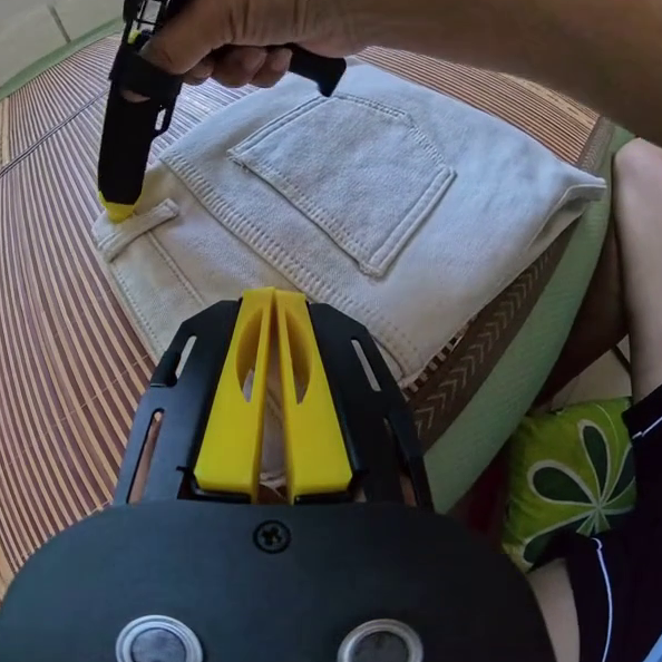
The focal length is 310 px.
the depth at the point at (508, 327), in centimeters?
31.6

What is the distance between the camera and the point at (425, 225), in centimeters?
26.8

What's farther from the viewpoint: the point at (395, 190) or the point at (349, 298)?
point at (395, 190)

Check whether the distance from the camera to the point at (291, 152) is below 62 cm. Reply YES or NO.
YES

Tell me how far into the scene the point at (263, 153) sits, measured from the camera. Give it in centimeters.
27.1

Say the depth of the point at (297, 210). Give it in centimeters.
26.2

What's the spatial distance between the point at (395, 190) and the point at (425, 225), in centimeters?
4.8

